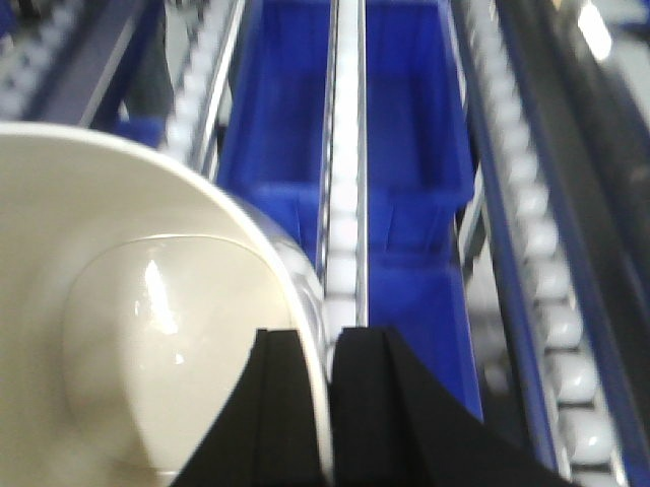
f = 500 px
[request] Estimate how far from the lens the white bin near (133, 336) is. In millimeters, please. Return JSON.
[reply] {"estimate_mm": 176}
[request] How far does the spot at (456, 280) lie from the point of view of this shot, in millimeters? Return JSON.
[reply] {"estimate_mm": 749}
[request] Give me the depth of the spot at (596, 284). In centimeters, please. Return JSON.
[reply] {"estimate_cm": 38.9}
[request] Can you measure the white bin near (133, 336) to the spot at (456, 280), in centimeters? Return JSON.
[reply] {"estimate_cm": 63.2}
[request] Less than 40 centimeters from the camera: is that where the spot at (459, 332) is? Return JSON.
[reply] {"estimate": false}
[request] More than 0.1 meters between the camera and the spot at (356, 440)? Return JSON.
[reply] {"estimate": false}
